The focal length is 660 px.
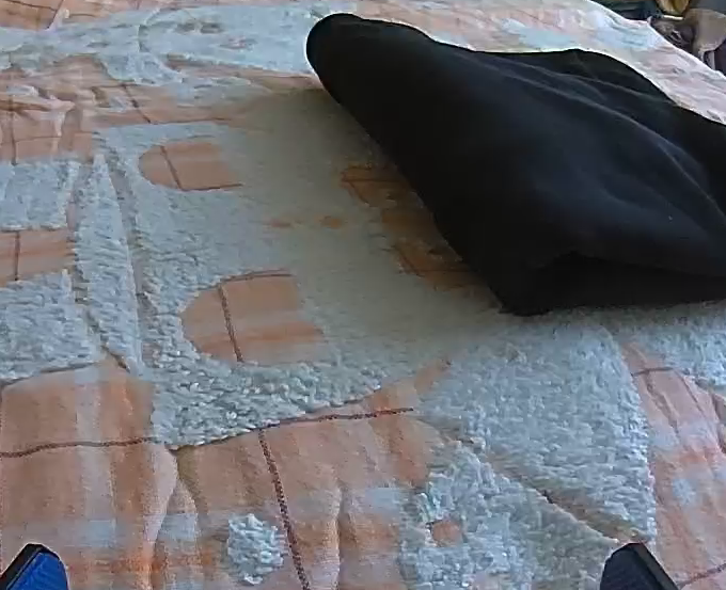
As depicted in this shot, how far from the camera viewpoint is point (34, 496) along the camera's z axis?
0.155 m

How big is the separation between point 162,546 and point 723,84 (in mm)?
723

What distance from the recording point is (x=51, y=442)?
169 mm

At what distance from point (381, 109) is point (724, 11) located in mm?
1915

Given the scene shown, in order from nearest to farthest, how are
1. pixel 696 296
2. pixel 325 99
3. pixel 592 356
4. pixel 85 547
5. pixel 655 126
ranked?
pixel 85 547
pixel 592 356
pixel 696 296
pixel 655 126
pixel 325 99

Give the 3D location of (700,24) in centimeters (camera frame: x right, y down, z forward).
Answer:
(90.3, -74.9, 149.4)

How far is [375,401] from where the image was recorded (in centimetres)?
19.8

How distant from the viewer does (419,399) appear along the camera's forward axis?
0.201 metres

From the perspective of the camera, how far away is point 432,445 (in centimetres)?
18.7

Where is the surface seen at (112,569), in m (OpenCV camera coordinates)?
(-0.062, 0.067, 0.144)

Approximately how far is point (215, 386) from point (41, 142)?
211mm

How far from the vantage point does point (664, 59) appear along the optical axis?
0.670m

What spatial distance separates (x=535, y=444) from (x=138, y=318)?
0.138 m

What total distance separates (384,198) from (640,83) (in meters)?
0.187

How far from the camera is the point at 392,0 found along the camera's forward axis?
689mm

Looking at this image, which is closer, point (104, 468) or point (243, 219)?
point (104, 468)

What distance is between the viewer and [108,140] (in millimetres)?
326

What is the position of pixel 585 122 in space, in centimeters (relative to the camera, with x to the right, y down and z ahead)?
(9.5, -7.6, 26.6)

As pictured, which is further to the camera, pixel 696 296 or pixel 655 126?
pixel 655 126

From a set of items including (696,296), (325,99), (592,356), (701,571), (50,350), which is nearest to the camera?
(701,571)

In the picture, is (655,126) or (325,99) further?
(325,99)

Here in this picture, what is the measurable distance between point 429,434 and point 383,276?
80 mm

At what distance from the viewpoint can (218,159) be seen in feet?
1.044
